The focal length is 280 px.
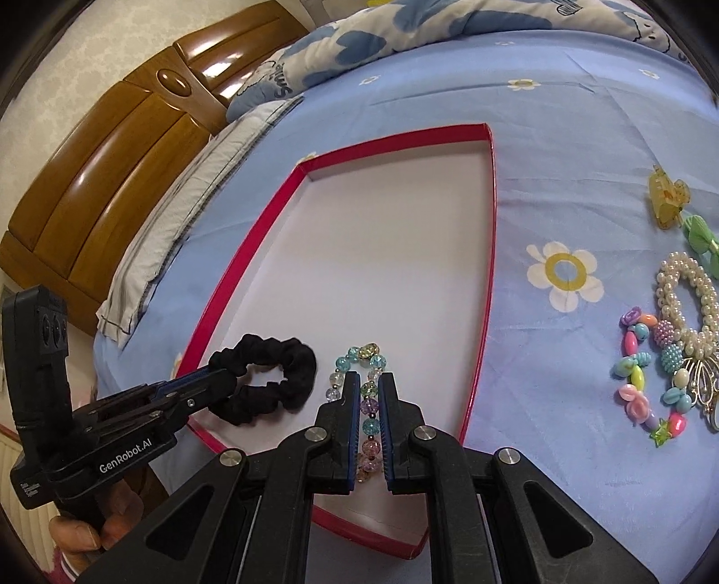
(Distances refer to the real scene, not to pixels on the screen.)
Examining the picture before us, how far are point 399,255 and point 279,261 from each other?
0.390 feet

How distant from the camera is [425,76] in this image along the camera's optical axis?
339 mm

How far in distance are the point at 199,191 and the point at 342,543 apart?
2.052 ft

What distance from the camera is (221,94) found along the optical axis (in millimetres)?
737

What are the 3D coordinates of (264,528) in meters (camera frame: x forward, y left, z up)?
(0.040, 0.020, -0.044)

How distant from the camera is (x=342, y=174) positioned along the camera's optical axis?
27.4 centimetres

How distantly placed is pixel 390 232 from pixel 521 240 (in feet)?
0.306

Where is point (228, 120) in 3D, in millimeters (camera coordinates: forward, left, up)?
(697, 470, 645)

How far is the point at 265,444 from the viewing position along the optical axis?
152 mm

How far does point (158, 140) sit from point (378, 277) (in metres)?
1.008

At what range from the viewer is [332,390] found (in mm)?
151

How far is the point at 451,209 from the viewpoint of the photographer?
0.183 metres

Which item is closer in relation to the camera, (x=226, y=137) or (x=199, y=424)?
(x=199, y=424)

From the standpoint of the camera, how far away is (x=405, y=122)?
27.8 cm

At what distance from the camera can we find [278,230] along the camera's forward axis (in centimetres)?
27.1

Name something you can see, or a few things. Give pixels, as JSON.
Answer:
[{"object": "beaded bracelet", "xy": [355, 355]}]

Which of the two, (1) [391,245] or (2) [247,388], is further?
(1) [391,245]

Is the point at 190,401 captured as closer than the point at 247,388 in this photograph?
Yes
